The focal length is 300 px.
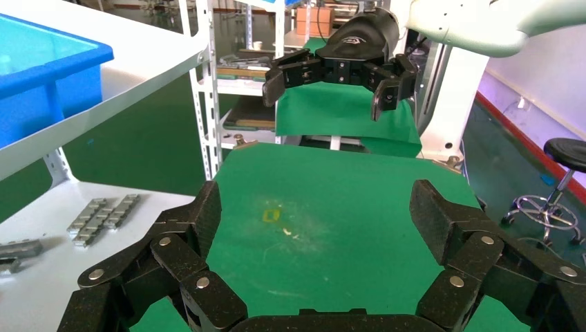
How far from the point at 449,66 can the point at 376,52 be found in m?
1.893

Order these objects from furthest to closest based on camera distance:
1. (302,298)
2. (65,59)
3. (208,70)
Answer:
(208,70) → (302,298) → (65,59)

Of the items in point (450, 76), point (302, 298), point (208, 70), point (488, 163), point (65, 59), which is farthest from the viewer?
point (488, 163)

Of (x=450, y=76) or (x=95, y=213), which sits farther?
(x=450, y=76)

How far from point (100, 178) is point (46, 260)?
1.793m

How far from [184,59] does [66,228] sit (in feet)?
1.809

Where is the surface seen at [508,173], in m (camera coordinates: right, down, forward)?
(1.892, 0.038, 2.630)

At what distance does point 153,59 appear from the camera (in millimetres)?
514

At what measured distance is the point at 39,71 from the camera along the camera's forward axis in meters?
0.263

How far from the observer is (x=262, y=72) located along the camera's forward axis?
1760 millimetres

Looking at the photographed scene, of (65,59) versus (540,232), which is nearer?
(65,59)

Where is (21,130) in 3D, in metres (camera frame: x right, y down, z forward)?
(-0.248, -0.036, 0.272)

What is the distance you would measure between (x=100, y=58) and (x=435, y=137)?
2.221m

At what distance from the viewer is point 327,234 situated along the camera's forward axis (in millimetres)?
591

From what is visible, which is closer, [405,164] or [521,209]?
[405,164]

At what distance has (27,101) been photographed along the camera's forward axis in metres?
0.267

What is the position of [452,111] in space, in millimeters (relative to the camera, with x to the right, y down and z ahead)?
(1087, -398, 2052)

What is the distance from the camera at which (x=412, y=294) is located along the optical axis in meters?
0.492

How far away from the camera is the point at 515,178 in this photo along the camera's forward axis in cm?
258.0

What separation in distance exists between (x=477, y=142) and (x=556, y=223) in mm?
1231

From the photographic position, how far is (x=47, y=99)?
28.3cm

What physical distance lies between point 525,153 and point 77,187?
11.820 ft

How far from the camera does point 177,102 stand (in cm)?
336.2
